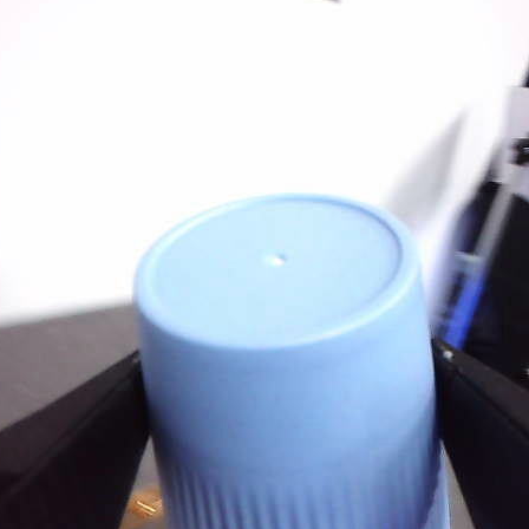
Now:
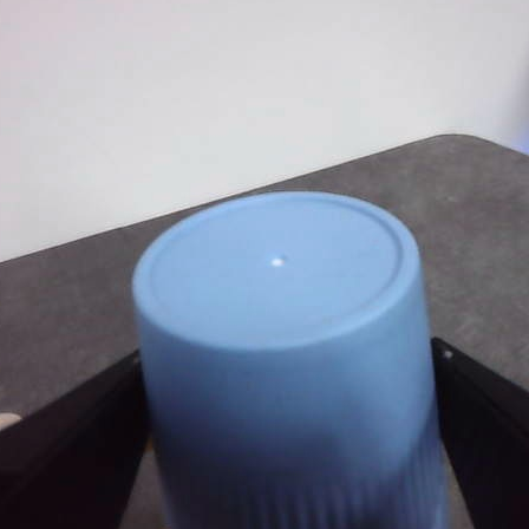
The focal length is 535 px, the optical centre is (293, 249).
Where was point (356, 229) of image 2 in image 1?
moved
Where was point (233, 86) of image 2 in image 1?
[123, 215]
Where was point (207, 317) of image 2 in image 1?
moved
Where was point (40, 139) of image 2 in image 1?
out of view
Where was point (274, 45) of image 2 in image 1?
[166, 189]
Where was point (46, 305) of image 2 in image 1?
out of view
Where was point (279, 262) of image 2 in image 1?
moved
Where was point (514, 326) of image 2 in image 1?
hidden
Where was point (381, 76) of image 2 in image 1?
hidden
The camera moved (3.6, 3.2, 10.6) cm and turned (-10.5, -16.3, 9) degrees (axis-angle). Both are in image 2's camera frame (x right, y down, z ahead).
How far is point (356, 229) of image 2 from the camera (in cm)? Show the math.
Match in image 1: it moved, so can't triangulate
Depth by eye: about 10.7 cm
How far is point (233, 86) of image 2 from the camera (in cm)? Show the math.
Match in image 1: (123, 215)
Lens distortion: small
Without the rotation = (123, 215) rotated by (10.5, 16.3, -9) degrees = (268, 133)
Shift in y = 133 - 86 = 47 px
Pixels from centre = 133 - 249 = -116 px
Depth = (focal length * move down - pixels from centre * move ahead) / shift = (535 * 3.2 - (-116) * 10.6) / 47 = (1712 - (-1229.6)) / 47 = 2941.6 / 47 = 62.6 cm
